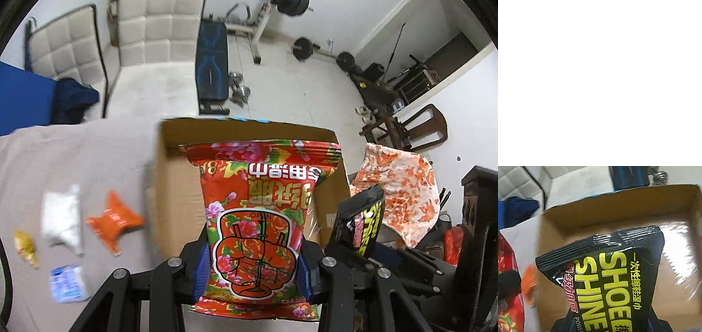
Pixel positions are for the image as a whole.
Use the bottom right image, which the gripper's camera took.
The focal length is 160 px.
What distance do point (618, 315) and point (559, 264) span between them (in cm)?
4.2

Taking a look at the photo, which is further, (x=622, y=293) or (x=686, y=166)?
(x=686, y=166)

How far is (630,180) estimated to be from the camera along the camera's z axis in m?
1.22

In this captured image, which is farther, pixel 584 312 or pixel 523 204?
pixel 523 204

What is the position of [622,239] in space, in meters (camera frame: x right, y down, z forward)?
(0.012, -0.005, 0.080)

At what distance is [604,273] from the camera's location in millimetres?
77

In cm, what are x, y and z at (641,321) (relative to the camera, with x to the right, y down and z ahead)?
(2.3, 4.1, 8.0)

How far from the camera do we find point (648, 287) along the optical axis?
77 millimetres

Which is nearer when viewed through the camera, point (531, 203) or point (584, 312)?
point (584, 312)

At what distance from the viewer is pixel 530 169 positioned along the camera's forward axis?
0.86 metres

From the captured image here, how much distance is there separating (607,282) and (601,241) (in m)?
0.02

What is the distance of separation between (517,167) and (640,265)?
3.599 ft

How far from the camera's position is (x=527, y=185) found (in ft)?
3.17

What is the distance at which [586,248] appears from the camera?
0.264ft

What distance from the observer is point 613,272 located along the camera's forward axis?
0.252 feet

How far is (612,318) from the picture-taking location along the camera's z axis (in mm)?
79

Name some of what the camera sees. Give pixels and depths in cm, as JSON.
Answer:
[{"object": "black shoe shine wipes pack", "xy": [612, 286], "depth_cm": 7.7}]
